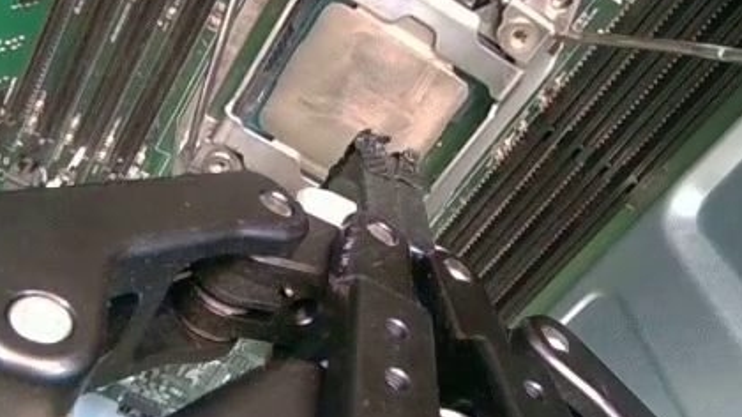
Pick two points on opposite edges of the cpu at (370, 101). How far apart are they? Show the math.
Real size ≈ 4.3 cm
Opposite edges: (293, 52), (433, 142)
Apparent size = √((433 - 293)² + (142 - 52)²) = 166 px
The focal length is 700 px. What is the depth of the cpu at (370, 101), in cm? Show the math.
Distance from the camera = focal length · real size / apparent size = 700 · 4.3 / 166 = 18.1 cm
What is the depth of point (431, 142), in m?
0.184
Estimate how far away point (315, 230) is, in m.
0.121
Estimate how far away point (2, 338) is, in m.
0.064
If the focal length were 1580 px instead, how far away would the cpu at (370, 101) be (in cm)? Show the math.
Distance from the camera = focal length · real size / apparent size = 1580 · 4.3 / 166 = 40.9 cm
